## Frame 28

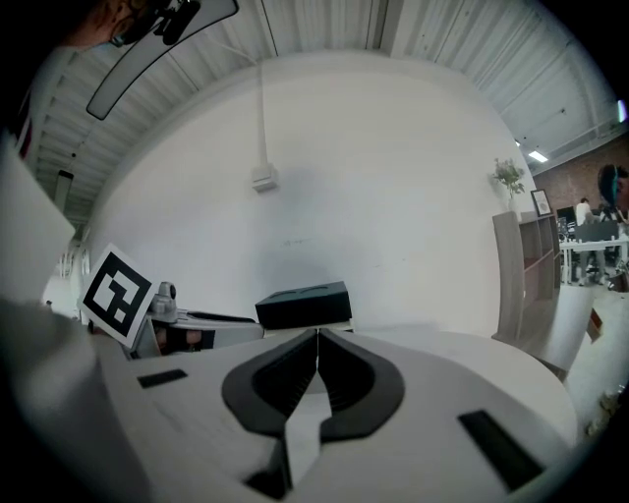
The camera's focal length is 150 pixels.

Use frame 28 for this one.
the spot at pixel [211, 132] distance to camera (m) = 0.58
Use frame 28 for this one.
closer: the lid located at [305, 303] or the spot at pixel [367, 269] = lid located at [305, 303]
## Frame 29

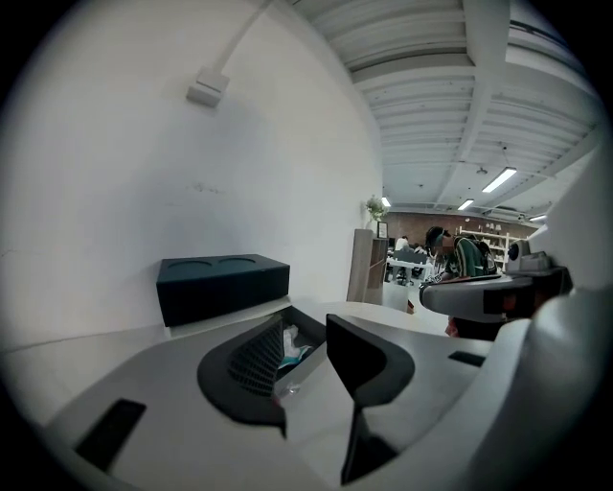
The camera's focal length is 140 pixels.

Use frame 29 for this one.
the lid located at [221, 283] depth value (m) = 0.20
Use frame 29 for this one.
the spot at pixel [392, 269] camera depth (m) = 3.90
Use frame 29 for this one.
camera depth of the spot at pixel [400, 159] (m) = 2.34
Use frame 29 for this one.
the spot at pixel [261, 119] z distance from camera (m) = 0.35
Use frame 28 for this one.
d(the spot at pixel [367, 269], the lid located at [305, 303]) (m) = 0.25
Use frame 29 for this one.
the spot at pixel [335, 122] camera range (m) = 0.68
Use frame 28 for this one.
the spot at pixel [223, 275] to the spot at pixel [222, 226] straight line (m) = 0.20
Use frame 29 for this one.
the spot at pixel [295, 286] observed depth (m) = 0.57
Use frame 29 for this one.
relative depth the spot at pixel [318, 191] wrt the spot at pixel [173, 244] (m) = 0.37
